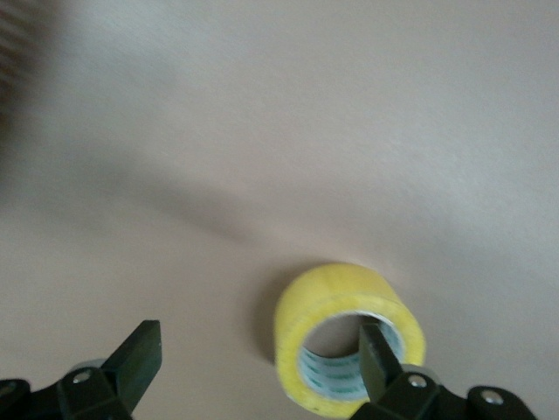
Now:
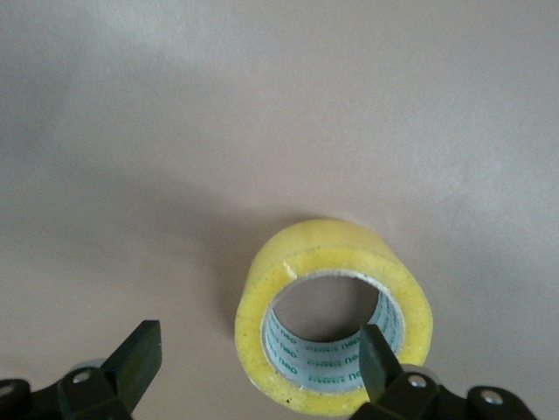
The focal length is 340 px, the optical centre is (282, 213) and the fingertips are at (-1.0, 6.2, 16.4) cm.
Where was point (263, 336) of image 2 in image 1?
[297, 361]
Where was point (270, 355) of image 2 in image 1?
[302, 375]
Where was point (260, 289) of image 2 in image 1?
[297, 327]
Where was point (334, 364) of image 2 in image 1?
[348, 376]
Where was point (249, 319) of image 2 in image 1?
[287, 350]
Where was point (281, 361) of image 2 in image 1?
[309, 378]
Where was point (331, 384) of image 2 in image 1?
[348, 393]
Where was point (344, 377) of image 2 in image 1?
[357, 387]
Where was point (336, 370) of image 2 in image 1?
[350, 381]
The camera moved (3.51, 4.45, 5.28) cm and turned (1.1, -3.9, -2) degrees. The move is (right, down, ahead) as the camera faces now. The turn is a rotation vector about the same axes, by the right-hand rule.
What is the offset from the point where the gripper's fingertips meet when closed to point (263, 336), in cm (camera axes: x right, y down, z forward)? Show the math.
Match in image 1: (297, 361)
Lens distortion: small
Corrected for the turn = (297, 361) rotated by (-1.1, 3.9, 2) degrees = (315, 370)
Parallax in x = 315 - 263 = 52 px
Pixels from centre = 315 - 282 = 33 px
Depth = (focal length · move right - pixels from centre · move ahead) / parallax = (340 · 3.51 - 33 · 5.28) / 52 = (1193.4 - 174.24) / 52 = 1019.16 / 52 = 19.6 cm
Right of the camera = (x - centre x) · depth / focal length = (263 - 282) · 19.6 / 340 = -1.1 cm
Down from the camera = (y - centre y) · depth / focal length = (336 - 213) · 19.6 / 340 = 7.1 cm
From the fingertips = (right, down, depth) - fingertips = (-1.1, 7.1, 19.6) - (-1.0, 6.2, 16.4) = (-0.1, 0.9, 3.2) cm
If I closed now, would that point be between the fingertips? no
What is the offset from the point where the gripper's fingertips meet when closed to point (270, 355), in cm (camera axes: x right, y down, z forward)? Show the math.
Match in image 1: (302, 375)
Lens distortion: small
Corrected for the turn = (302, 375) rotated by (-1.1, 3.9, 2) degrees = (320, 385)
Parallax in x = 320 - 270 = 50 px
Pixels from centre = 320 - 282 = 38 px
Depth = (focal length · move right - pixels from centre · move ahead) / parallax = (340 · 3.51 - 38 · 5.28) / 50 = (1193.4 - 200.64) / 50 = 992.76 / 50 = 19.9 cm
Right of the camera = (x - centre x) · depth / focal length = (270 - 282) · 19.9 / 340 = -0.7 cm
Down from the camera = (y - centre y) · depth / focal length = (355 - 213) · 19.9 / 340 = 8.3 cm
From the fingertips = (right, down, depth) - fingertips = (-0.7, 8.3, 19.9) - (-1.0, 6.2, 16.4) = (0.3, 2.1, 3.5) cm
If I closed now, would that point be between the fingertips? no
